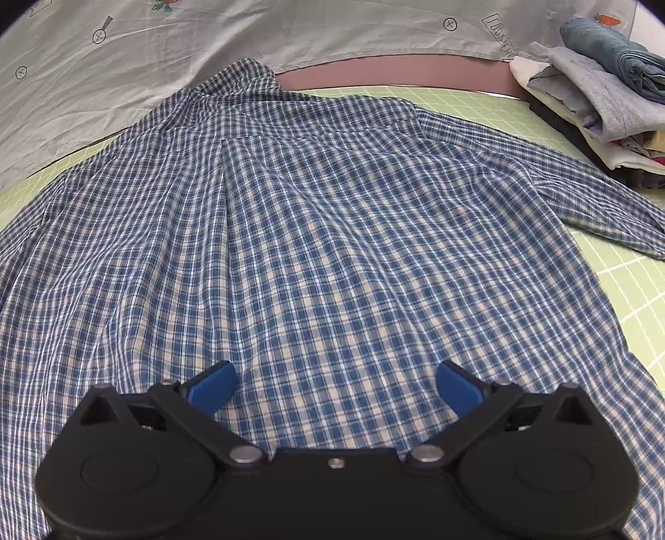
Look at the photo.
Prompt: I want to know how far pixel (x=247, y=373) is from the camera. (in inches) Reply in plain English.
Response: From where the picture was taken, pixel (x=247, y=373) is about 5.7 inches away.

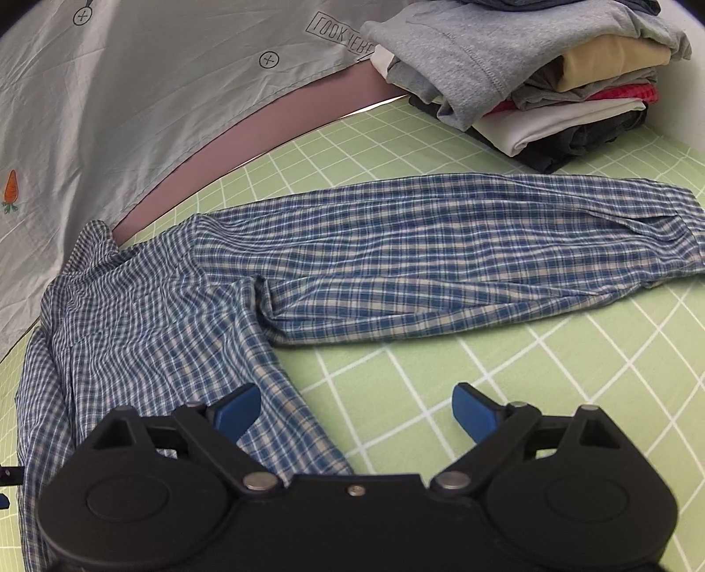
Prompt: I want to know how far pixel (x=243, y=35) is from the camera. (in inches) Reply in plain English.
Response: From where the picture was taken, pixel (x=243, y=35) is about 11.9 inches away.

